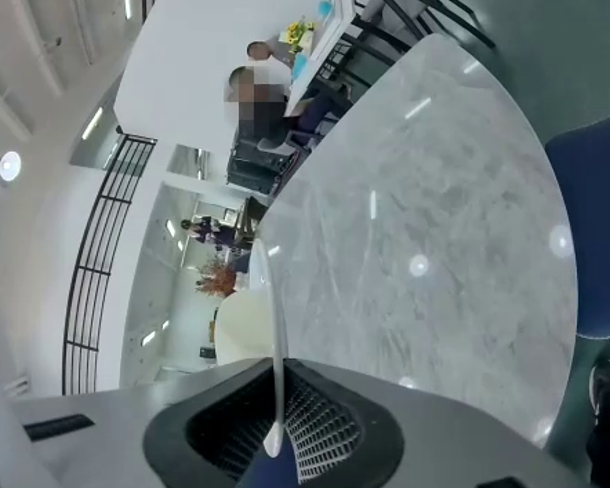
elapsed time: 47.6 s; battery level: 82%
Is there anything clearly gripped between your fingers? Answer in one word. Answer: Unclear
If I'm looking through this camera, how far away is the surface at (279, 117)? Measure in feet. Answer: 4.7
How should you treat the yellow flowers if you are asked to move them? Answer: Gently, without crushing the petals.
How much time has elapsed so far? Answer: 47.6 s
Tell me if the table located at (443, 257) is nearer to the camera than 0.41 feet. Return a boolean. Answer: false
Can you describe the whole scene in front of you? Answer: The view is tilted sideways in a bright indoor space with white walls, a black railing and ceiling lights. A glossy, pale grey marbled surface fills much of the view, with a blue chair beside it. In the background, people are near another table with yellow flowers, and there is a reddish plant further off.
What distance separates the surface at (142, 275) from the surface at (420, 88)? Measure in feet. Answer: 15.8
